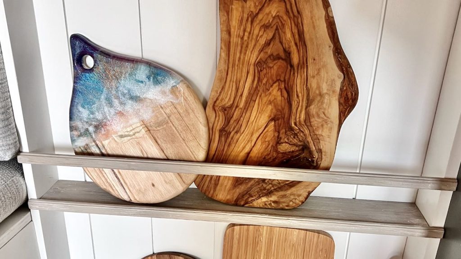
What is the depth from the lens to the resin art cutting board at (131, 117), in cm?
67.9
